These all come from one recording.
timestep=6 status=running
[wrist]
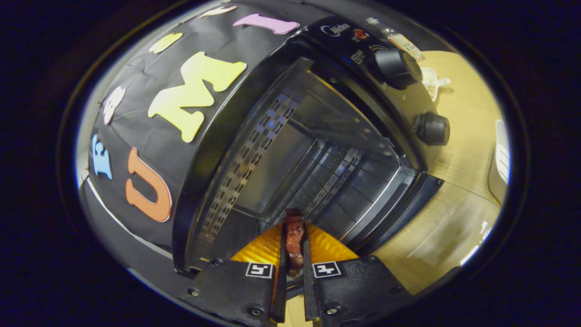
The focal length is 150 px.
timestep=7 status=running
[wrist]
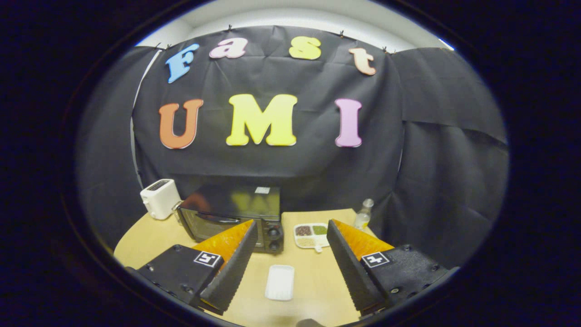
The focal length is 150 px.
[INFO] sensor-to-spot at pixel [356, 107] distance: 0.707 metres.
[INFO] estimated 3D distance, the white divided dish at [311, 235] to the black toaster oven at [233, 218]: 0.329 metres.
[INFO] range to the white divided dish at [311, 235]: 0.522 metres.
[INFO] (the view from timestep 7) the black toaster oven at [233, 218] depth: 0.354 metres.
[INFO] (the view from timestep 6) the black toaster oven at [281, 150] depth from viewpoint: 0.307 metres.
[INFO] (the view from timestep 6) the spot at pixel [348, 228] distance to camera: 0.135 metres.
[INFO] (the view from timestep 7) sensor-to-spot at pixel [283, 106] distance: 0.699 metres.
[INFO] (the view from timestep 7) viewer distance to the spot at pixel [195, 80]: 0.558 metres.
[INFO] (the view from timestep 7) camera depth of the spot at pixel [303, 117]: 0.721 metres.
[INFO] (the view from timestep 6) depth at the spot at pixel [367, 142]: 0.139 metres.
